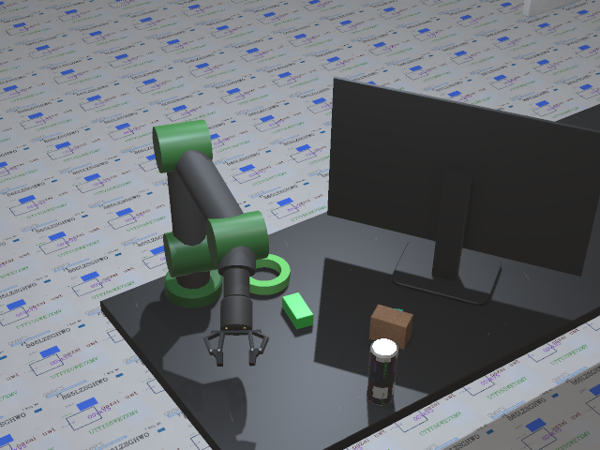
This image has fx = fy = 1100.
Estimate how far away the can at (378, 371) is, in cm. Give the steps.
Real size ≈ 5.0 cm
Endpoints: (369, 370), (395, 373)
Size in the image = sqrt((395 - 369)^2 + (373 - 370)^2) = 26 px
Depth = focal length * real size / size in the image = 1100 * 5.0 / 26 = 211.5 cm
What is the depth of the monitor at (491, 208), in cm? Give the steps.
Real size ≈ 57.1 cm
Endpoints: (329, 175), (591, 229)
Size in the image = sqrt((591 - 329)^2 + (229 - 175)^2) = 268 px
Depth = focal length * real size / size in the image = 1100 * 57.1 / 268 = 234.4 cm
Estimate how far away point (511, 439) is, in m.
3.02
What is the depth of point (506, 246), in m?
2.35
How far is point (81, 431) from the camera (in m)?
3.01
